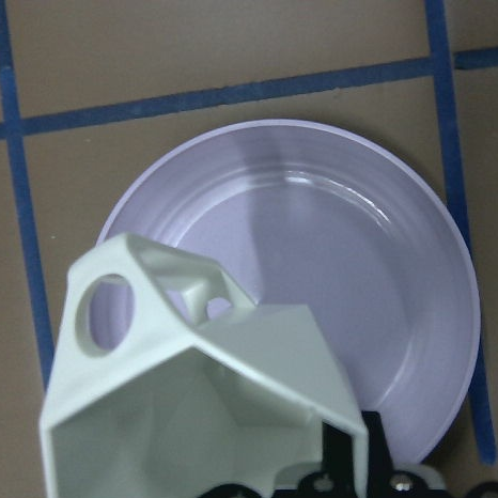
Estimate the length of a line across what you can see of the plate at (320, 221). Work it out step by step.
True span ≈ 17.9 cm
Edge pixels: (179, 147), (473, 366)
Span in the image = √((473 − 179)² + (366 − 147)²) = 367 px
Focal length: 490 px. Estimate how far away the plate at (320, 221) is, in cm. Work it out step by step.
Depth = focal length × true span ÷ span in the image = 490 × 17.9 ÷ 367 = 23.9 cm
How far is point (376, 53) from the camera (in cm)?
25.7
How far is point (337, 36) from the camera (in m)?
0.258
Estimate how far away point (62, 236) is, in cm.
27.7
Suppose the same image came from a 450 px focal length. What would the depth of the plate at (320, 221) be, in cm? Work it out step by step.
Depth = focal length × true span ÷ span in the image = 450 × 17.9 ÷ 367 = 21.9 cm
